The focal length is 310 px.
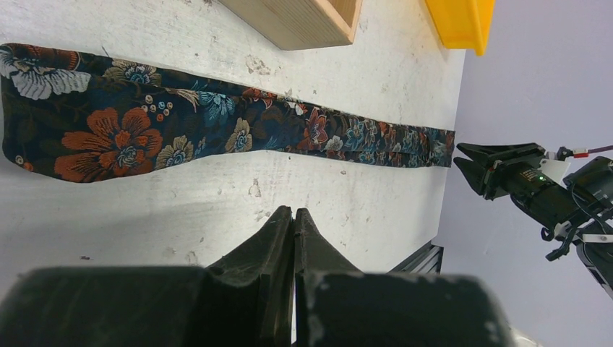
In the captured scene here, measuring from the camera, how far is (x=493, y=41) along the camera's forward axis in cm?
70.7

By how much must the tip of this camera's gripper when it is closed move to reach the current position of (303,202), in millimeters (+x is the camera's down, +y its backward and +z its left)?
(4, -114, -4)

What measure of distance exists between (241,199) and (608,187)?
1.637 ft

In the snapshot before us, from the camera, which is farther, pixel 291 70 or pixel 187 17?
pixel 291 70

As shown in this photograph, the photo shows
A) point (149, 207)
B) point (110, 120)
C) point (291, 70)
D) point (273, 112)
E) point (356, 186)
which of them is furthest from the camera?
point (356, 186)

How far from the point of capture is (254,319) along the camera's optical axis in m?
0.052

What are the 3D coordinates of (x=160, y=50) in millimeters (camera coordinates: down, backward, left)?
(-59, -146, 68)

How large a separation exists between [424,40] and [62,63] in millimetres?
461

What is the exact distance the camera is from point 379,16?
324 millimetres

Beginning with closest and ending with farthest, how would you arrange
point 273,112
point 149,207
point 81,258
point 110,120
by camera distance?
point 110,120
point 81,258
point 149,207
point 273,112

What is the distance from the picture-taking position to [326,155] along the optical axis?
0.266 metres

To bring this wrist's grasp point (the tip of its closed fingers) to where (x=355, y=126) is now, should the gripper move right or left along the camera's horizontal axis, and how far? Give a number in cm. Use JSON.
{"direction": "right", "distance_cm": 5.1}

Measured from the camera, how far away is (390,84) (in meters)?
0.375

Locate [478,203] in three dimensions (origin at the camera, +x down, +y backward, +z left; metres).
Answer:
(0.061, -0.733, -0.410)

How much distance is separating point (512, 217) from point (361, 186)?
1.754 feet

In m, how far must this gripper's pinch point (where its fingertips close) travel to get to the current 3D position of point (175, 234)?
0.069

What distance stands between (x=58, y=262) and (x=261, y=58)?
15.1 centimetres

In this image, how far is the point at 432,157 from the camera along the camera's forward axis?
545 millimetres

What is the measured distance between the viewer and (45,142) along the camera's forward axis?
98 mm

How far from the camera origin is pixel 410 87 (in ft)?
1.422

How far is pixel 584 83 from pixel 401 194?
487mm

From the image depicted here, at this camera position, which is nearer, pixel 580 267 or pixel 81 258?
pixel 81 258

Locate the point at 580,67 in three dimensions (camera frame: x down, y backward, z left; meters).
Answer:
(-0.220, -0.621, -0.554)

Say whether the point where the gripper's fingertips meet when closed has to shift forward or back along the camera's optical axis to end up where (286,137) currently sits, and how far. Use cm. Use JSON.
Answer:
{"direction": "forward", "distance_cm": 5.6}

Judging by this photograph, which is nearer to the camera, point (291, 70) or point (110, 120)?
point (110, 120)

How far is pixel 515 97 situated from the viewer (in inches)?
26.95

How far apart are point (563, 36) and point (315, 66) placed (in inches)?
26.92
